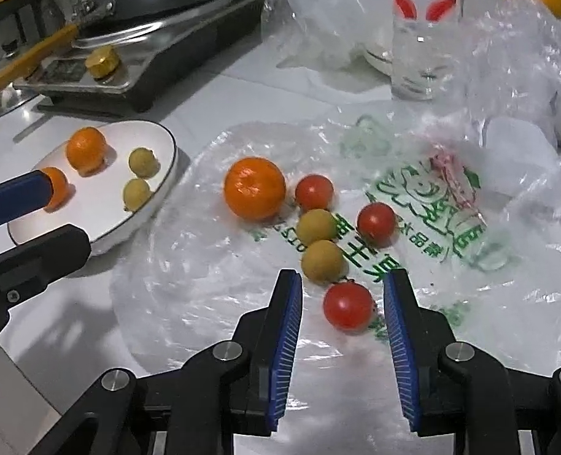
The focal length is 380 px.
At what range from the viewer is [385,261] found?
23.9 centimetres

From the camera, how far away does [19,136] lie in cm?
46.8

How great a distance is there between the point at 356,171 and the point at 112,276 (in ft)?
0.67

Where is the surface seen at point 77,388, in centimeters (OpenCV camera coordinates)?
(-13.0, 10.3, 19.8)

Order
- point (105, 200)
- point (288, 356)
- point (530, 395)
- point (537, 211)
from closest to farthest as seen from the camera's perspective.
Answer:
1. point (530, 395)
2. point (288, 356)
3. point (537, 211)
4. point (105, 200)

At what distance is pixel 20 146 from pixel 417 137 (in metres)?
0.52

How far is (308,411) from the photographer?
0.18 m

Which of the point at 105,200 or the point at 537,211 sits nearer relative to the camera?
the point at 537,211

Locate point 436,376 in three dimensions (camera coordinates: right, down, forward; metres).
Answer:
(0.033, 0.034, 0.075)

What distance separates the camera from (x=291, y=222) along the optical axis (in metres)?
0.28

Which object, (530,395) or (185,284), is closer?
(530,395)

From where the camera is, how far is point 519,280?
200 millimetres

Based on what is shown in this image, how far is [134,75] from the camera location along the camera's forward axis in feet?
1.17

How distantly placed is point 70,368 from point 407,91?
0.35m

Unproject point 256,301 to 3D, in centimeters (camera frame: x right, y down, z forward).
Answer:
(-1.5, 4.5, 22.9)

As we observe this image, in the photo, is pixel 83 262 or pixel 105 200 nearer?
pixel 83 262

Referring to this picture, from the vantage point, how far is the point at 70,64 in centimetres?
42.3

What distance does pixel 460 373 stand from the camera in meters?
0.07

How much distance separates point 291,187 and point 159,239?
107mm

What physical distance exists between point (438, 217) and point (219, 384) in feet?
0.73

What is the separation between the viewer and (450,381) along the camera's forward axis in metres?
0.07

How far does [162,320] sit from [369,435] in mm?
139

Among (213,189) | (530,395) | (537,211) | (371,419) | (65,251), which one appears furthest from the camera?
(213,189)
